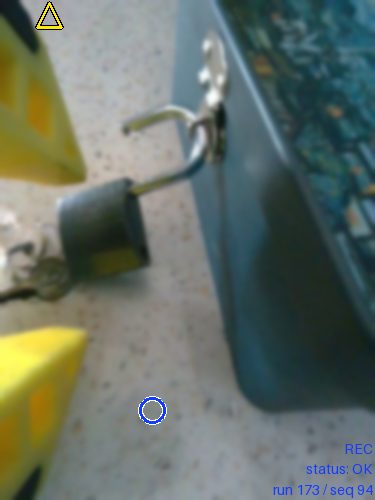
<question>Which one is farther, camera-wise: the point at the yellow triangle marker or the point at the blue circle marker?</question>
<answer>the point at the yellow triangle marker</answer>
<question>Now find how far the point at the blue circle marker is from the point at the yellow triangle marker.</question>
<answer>around 25.0 cm</answer>
